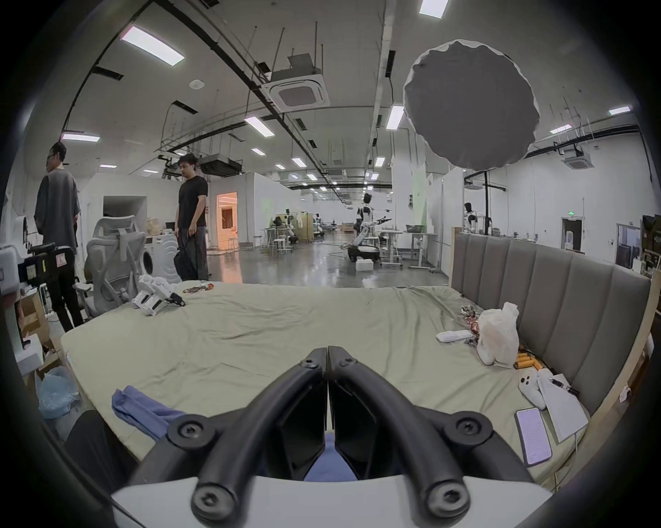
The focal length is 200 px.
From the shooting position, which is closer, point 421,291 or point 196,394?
point 196,394

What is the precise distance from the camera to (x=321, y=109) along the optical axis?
549.0 centimetres

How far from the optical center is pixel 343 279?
10.482ft

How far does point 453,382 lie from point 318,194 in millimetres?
7668

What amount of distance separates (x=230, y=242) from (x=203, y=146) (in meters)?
4.074

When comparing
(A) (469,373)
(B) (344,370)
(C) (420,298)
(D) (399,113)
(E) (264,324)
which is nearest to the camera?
(B) (344,370)

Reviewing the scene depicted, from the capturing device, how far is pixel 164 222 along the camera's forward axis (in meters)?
5.253

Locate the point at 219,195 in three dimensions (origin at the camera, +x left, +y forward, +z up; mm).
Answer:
(4471, 6779, 2772)

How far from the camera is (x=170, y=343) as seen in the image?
51.8cm

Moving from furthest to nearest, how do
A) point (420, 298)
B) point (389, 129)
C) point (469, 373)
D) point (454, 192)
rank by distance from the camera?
1. point (389, 129)
2. point (454, 192)
3. point (420, 298)
4. point (469, 373)

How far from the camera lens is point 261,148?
6.983 meters

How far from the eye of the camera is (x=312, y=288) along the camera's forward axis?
3.852 ft

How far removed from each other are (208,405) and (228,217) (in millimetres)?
8133

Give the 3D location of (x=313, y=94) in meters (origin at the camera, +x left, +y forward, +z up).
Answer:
(0.312, 2.597, 3.025)

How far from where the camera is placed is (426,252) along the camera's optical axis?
4162mm

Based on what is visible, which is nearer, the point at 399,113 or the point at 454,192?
the point at 454,192

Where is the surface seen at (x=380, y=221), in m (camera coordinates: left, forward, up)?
(-1.071, 4.084, 0.921)

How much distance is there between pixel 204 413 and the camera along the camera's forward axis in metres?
0.293

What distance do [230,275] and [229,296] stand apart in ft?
9.213

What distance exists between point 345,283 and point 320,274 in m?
0.696

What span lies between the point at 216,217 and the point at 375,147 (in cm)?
679.5

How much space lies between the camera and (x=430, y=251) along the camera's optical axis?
3878 mm

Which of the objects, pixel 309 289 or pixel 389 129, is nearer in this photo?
pixel 309 289
